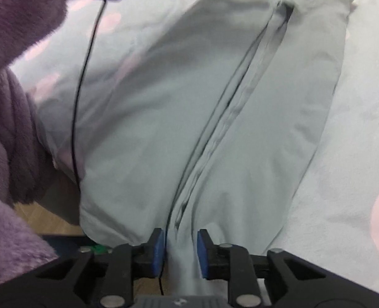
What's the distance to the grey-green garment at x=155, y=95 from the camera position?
22.8 cm
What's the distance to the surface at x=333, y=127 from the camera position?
18.1 cm
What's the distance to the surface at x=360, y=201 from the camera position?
15.4 cm
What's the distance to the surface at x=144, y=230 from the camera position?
18.1 cm
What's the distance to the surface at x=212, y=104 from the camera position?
21.2 cm
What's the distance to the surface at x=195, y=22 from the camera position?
26.8 cm
